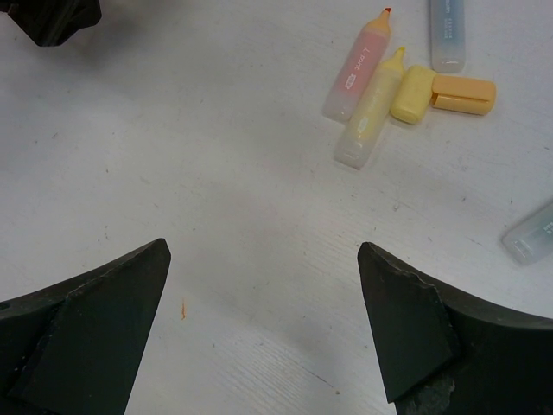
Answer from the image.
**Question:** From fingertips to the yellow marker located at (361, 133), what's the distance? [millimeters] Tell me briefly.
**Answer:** 140 mm in a straight line.

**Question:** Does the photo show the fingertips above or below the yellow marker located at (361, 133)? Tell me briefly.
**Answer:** The fingertips appear below the yellow marker located at (361, 133) in the photo.

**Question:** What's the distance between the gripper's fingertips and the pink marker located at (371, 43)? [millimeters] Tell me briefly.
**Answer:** approx 202 mm

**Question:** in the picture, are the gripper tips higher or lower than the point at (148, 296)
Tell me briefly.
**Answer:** In the picture, the gripper tips appear higher than the point at (148, 296).

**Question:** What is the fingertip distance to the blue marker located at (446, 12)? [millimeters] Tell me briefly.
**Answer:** roughly 242 mm

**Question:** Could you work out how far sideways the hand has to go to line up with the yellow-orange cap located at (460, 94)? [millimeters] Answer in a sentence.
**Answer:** It's 136 mm right.

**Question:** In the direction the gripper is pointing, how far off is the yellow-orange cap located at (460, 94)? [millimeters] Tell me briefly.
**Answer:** The yellow-orange cap located at (460, 94): 135 mm.

